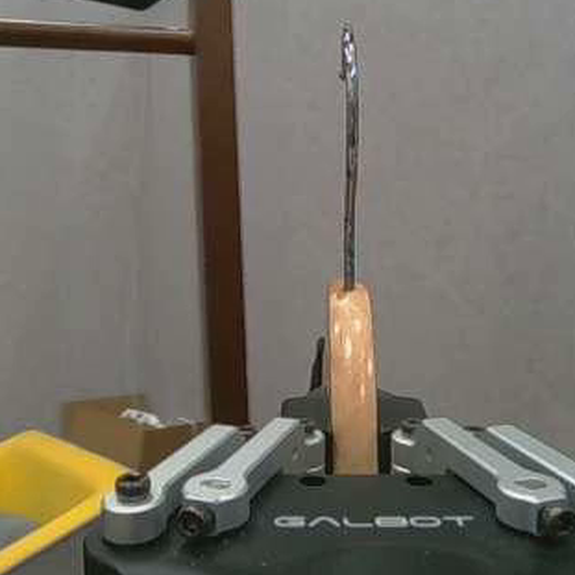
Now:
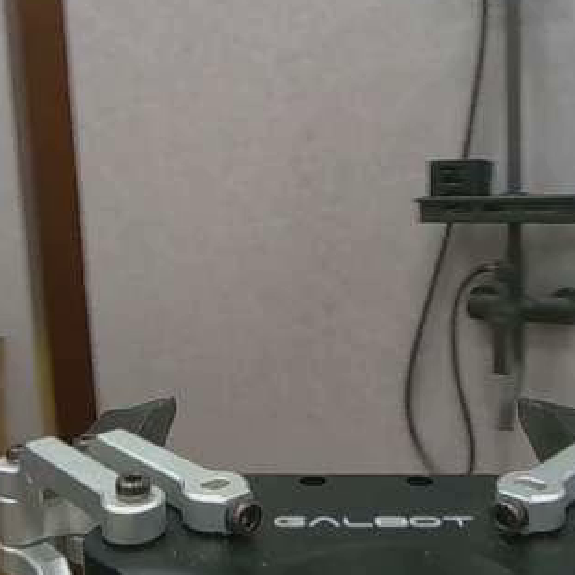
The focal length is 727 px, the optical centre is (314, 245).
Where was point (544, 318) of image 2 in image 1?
out of view
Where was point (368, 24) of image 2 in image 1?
[572, 124]
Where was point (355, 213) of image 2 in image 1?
[560, 313]
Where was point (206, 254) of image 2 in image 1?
[413, 348]
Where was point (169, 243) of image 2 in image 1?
[380, 336]
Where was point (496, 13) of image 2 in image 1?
out of view
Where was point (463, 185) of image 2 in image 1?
out of view
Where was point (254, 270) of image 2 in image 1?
[458, 367]
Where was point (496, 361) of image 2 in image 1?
out of view
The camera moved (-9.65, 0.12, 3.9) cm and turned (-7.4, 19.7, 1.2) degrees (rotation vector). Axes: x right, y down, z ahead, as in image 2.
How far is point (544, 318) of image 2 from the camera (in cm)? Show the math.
Same point in image 1: out of view, so can't triangulate
Estimated depth ≈ 112.8 cm
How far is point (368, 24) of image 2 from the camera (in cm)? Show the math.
Same point in image 1: (572, 124)
Lens distortion: small
With the camera's turn undone = (572, 124) rotated by (7.4, -19.7, -1.2) degrees = (312, 31)
Disparity in x = 312 - 368 = -56 px
Pixels from centre = 312 - 314 = -2 px
Depth = (focal length * move right - pixels from centre * move ahead) / disparity = (727 * (-9.65) - (-2) * 3.9) / (-56) = (-7015.55 - (-7.8)) / (-56) = -7007.75 / (-56) = 125.1 cm
